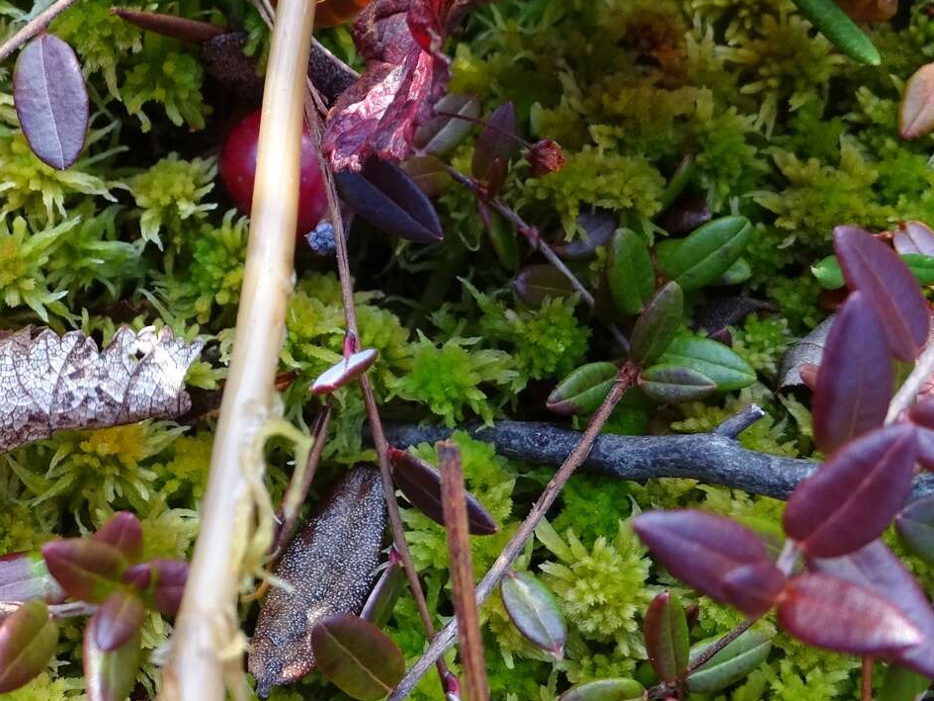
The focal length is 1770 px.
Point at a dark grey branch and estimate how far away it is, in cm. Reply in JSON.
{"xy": [638, 454], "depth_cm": 12.0}
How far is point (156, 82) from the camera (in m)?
0.13
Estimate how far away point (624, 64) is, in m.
0.13
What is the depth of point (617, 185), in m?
0.13
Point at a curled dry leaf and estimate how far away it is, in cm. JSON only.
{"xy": [318, 577], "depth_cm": 11.8}
